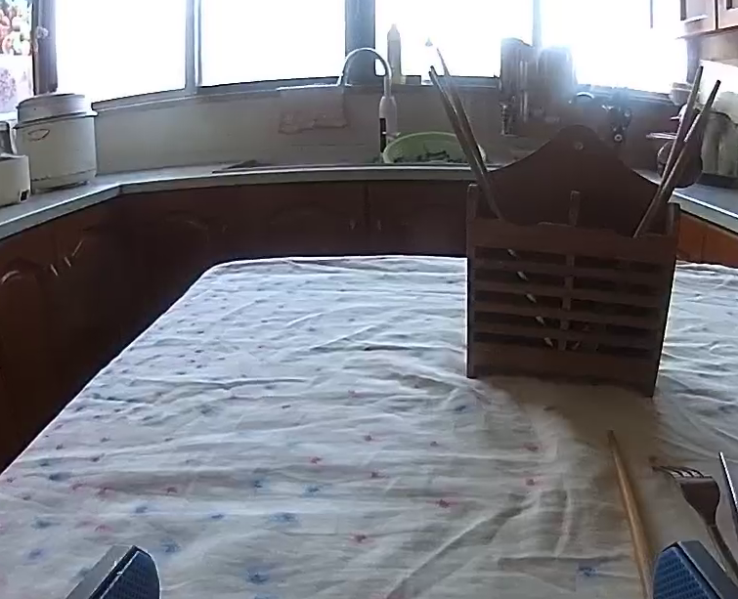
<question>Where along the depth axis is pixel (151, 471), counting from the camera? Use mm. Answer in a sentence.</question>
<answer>In camera coordinates, pixel (151, 471) has a depth of 317mm.</answer>
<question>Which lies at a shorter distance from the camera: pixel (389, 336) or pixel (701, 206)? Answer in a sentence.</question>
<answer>Of pixel (389, 336) and pixel (701, 206), the lower depth value goes to pixel (389, 336).</answer>
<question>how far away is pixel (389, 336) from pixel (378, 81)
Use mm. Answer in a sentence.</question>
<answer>The real-world distance between pixel (378, 81) and pixel (389, 336) is approximately 1706mm.</answer>
